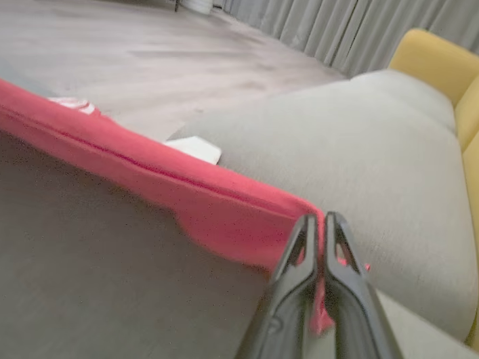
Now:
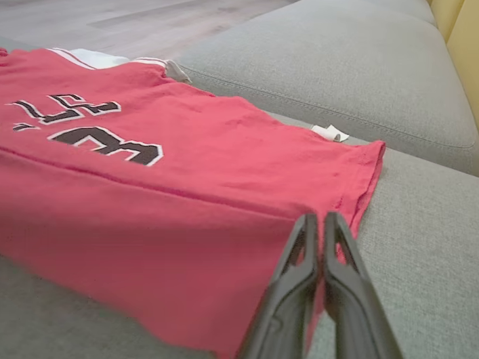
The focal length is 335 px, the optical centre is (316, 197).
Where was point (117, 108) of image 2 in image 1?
hidden
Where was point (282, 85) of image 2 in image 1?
[283, 182]
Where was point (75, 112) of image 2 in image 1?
hidden
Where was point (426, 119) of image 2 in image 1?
[425, 253]
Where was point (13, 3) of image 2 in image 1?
[66, 14]
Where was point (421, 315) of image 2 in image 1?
out of view
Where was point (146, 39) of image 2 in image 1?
[179, 79]
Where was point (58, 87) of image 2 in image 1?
hidden
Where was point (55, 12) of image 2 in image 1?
[103, 33]
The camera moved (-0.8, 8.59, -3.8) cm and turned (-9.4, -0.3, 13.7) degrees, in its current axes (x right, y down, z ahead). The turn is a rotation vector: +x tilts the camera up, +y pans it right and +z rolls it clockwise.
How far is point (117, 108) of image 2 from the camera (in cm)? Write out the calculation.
Match in image 1: hidden, so can't triangulate
Depth by eye ~ 28.1 cm
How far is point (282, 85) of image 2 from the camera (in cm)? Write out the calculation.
Match in image 1: (283, 182)
Lens distortion: small
Without the rotation = (283, 182) rotated by (9.4, 0.3, -13.7) degrees = (275, 135)
Disparity in y = 135 - 85 = 50 px
Pixels from centre = 135 - 197 = -62 px
Depth = (focal length * move down - pixels from centre * move ahead) / disparity = (335 * 8.59 - (-62) * (-3.8)) / 50 = (2877.65 - 235.6) / 50 = 2642.05 / 50 = 52.8 cm
